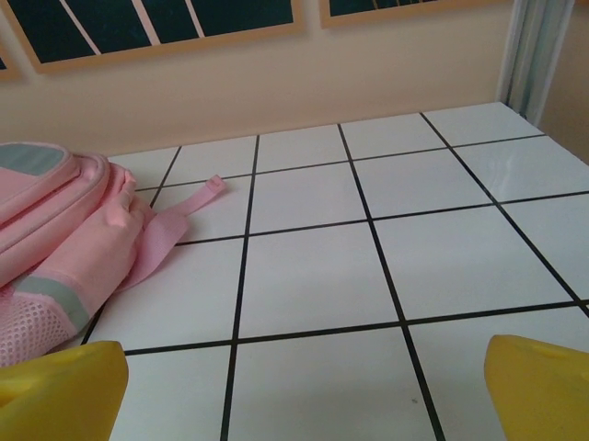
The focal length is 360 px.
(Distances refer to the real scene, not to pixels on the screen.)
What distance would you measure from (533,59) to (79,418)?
20.69 inches

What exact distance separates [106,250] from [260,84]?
304 mm

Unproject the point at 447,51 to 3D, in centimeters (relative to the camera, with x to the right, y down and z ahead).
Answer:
(18.6, -20.9, 43.6)

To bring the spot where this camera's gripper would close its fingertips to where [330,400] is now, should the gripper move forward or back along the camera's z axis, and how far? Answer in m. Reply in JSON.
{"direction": "forward", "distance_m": 0.088}

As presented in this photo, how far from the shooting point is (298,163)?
14.90 inches

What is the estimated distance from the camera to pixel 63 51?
0.43 meters

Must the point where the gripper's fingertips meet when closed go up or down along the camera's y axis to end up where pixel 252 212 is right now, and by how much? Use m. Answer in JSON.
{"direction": "up", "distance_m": 0.045}

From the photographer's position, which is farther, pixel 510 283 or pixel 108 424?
pixel 510 283

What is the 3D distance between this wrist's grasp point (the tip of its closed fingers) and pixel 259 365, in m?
0.12

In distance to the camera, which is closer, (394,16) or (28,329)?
(28,329)

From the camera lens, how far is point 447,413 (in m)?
0.17

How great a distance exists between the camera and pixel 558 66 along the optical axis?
40.4cm

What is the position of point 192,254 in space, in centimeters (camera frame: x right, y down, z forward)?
(-8.0, 2.4, 28.6)

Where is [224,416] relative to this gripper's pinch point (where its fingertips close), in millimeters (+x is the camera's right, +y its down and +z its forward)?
(-37, 63, 89)

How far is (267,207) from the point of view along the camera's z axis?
32.5 cm

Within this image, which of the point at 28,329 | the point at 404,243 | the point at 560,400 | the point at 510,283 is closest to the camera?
the point at 560,400

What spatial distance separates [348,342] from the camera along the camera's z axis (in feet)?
0.68

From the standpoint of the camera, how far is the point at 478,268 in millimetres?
235

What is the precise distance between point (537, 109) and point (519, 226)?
257mm

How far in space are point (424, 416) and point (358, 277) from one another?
0.09m

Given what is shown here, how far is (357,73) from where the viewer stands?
1.473ft

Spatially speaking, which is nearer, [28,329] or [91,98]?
[28,329]

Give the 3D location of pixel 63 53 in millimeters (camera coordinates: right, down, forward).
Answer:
(-275, -203, 427)

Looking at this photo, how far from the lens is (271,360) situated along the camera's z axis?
0.667 feet

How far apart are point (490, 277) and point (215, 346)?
0.18m

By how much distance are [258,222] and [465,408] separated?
198mm

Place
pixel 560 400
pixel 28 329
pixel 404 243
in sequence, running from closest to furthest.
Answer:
pixel 560 400, pixel 28 329, pixel 404 243
